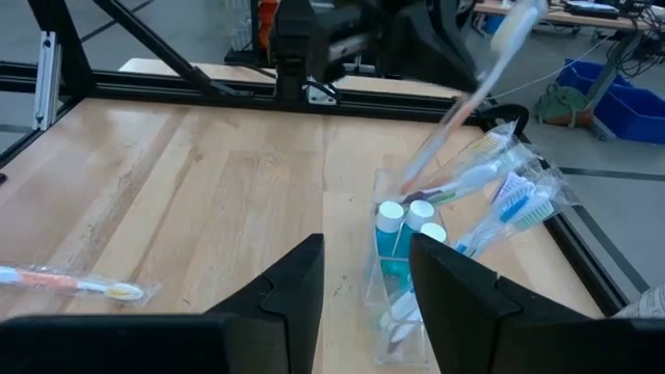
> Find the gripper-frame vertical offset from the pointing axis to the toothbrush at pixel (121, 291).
14.2 cm down
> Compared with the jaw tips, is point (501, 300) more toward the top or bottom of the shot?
bottom
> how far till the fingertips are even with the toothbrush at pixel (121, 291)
16.0 cm
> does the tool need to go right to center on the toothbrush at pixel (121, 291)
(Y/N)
N
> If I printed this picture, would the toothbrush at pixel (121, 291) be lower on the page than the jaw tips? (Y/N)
Y
